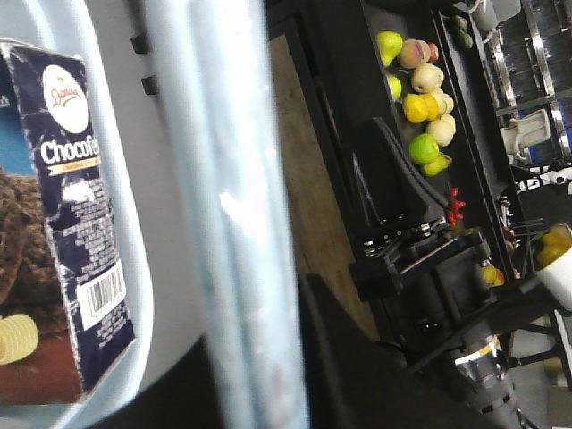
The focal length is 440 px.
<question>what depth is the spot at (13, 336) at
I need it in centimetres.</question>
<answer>15.1 cm</answer>
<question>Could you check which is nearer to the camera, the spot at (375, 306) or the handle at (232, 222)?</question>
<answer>the handle at (232, 222)</answer>
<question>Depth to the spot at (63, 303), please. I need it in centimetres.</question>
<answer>14.7 cm</answer>
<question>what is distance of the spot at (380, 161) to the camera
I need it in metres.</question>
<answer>0.280 m</answer>
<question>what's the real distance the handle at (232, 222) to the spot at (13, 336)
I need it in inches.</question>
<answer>5.1 in</answer>
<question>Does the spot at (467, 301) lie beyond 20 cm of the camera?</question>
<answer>yes</answer>
